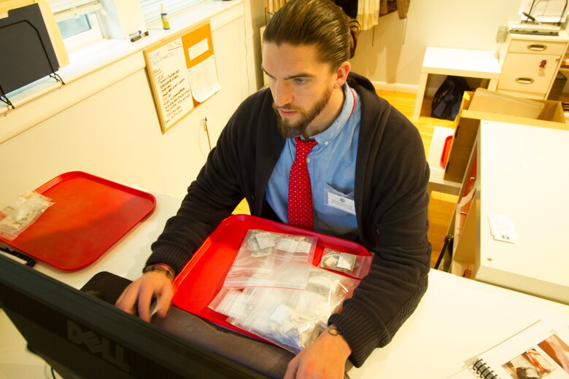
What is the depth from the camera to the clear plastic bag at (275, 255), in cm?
85.7
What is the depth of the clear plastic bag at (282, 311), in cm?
74.4
